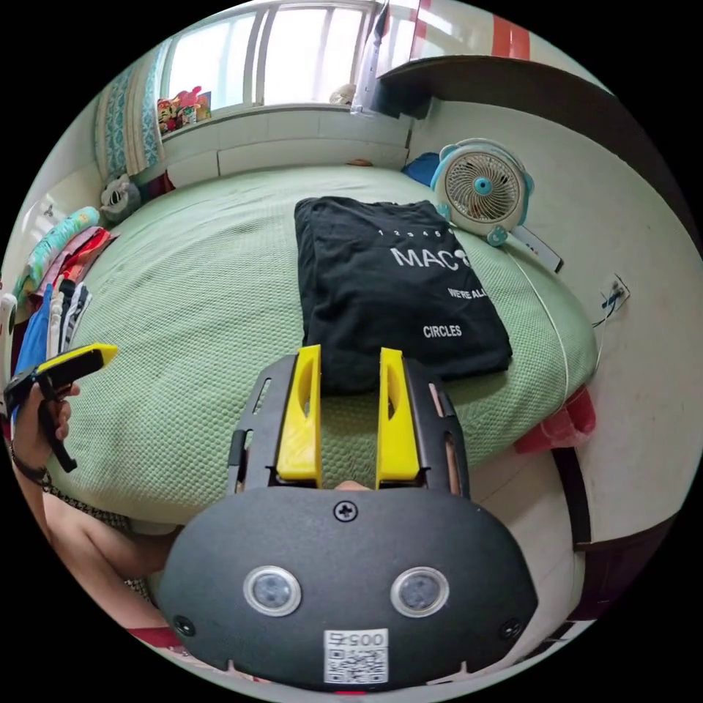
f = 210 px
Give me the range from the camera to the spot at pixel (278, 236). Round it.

Maybe 38 centimetres.

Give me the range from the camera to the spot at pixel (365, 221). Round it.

Maybe 29 centimetres.

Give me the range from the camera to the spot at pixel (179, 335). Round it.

Maybe 24 centimetres.

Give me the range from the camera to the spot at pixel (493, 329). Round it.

Maybe 26 centimetres.

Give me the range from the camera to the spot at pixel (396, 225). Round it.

Maybe 31 centimetres.

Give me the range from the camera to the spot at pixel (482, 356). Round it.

Maybe 24 centimetres.

